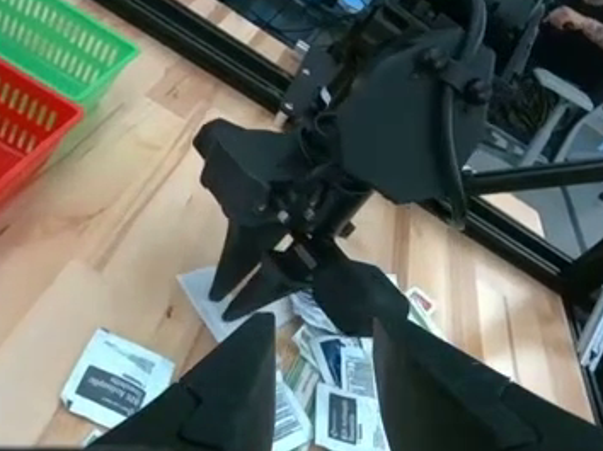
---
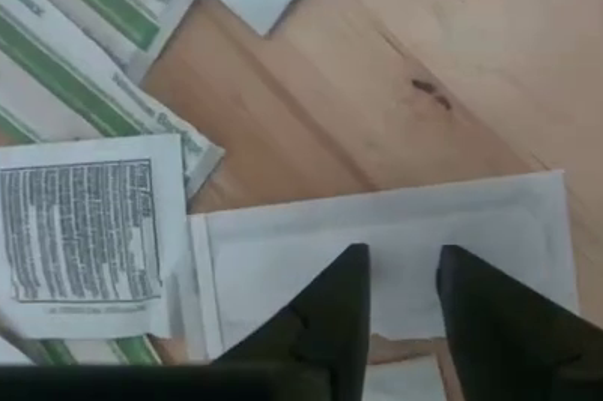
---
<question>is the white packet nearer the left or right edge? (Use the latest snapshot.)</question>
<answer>left</answer>
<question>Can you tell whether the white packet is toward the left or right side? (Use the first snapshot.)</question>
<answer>left</answer>
